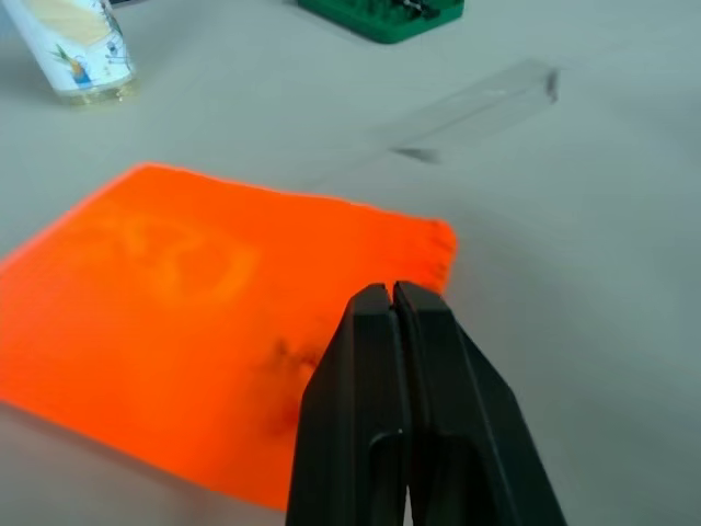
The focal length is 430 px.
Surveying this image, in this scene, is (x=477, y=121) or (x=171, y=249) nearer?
(x=171, y=249)

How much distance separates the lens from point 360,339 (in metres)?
0.070

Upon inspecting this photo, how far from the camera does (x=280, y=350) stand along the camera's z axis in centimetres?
14.9

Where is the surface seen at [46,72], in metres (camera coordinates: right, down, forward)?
(-0.214, -0.135, 0.299)

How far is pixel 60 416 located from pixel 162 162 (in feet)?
0.575

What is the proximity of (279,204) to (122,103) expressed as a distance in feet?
0.637

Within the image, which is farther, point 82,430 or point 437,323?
point 82,430

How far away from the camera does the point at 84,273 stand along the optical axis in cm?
17.5

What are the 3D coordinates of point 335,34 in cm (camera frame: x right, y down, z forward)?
(-1.3, -20.5, 38.0)

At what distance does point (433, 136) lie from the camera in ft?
0.899

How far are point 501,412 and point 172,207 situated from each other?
0.610ft

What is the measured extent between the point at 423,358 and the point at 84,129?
1.061 feet

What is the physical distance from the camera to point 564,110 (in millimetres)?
287

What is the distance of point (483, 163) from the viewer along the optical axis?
0.836ft

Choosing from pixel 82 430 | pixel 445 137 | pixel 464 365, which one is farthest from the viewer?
pixel 445 137

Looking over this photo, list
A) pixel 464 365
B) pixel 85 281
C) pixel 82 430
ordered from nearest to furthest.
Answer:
1. pixel 464 365
2. pixel 82 430
3. pixel 85 281

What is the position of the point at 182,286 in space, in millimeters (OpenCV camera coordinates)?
(-66, 9, 169)

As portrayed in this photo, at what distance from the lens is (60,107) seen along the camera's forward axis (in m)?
0.318

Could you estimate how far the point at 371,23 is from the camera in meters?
0.367

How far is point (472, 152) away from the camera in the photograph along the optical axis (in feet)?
0.858

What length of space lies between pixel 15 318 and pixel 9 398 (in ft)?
0.112

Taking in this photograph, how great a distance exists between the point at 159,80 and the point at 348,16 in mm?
174

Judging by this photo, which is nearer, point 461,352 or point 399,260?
point 461,352
